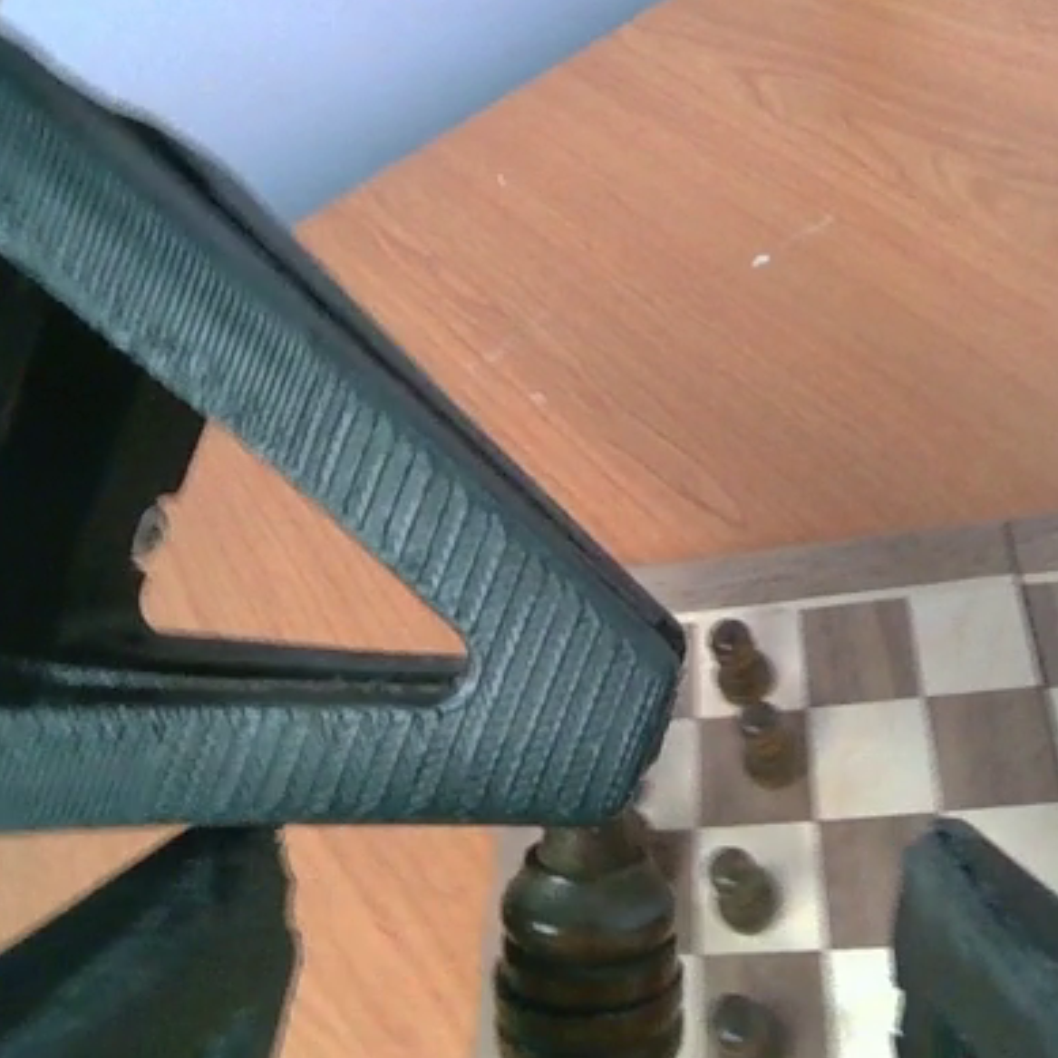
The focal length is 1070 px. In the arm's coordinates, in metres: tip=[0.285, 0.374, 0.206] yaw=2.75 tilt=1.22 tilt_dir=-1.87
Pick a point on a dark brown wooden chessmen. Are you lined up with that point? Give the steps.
Dark brown wooden chessmen: at (586, 975)
Where the gripper would land if lowered straight down: (605, 855)
Gap right in the image ≈ 0.000 m
Gap up in the image ≈ -0.012 m
Image right, in the arm's axes = (cos(yaw), sin(yaw)) = (cos(2.75), sin(2.75)) = (-0.924, 0.382)
Image up, in the arm's axes = (-sin(yaw), cos(yaw)) = (-0.382, -0.924)
Move = gap right · image right + gap up · image up = 0.000 · (-0.924, 0.382) + (-0.012) · (-0.382, -0.924) = (0.005, 0.011) m
Goal = tip + move = (0.285, 0.374) + (0.005, 0.011) = (0.290, 0.385) m
Distance to move = √(0.005² + 0.011²) = 0.012 m
Lined up (within 0.02 m)? 0.012 < 0.02, so yes
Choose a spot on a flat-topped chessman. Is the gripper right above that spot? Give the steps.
Flat-topped chessman: at (743, 673)
Where the gripper would land if lowered straight down: (605, 855)
Gap right in the image ≈ -0.002 m
Gap up in the image ≈ 0.110 m
Image right, in the arm's axes = (cos(yaw), sin(yaw)) = (cos(2.75), sin(2.75)) = (-0.924, 0.382)
Image up, in the arm's axes = (-sin(yaw), cos(yaw)) = (-0.382, -0.924)
Move = gap right · image right + gap up · image up = -0.002 · (-0.924, 0.382) + 0.110 · (-0.382, -0.924) = (-0.040, -0.102) m
Goal = tip + move = (0.285, 0.374) + (-0.040, -0.102) = (0.245, 0.272) m
Distance to move = √((-0.040)² + (-0.102)²) = 0.110 m
Lined up (within 0.02 m)? 0.110 ≥ 0.02, so no
